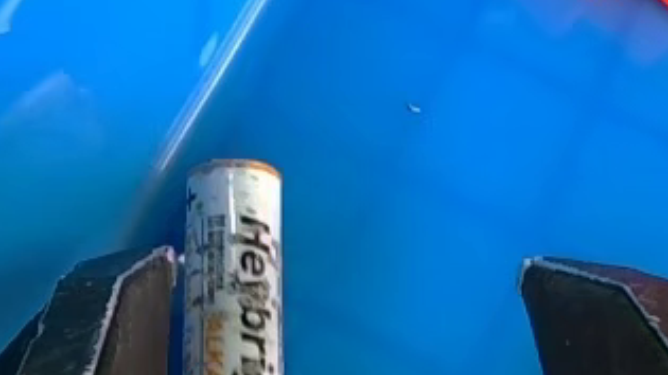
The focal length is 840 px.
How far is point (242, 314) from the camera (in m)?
0.123
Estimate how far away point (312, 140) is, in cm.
14.0
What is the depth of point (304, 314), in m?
0.131
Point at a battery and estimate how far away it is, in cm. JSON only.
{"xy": [234, 325], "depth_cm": 12.2}
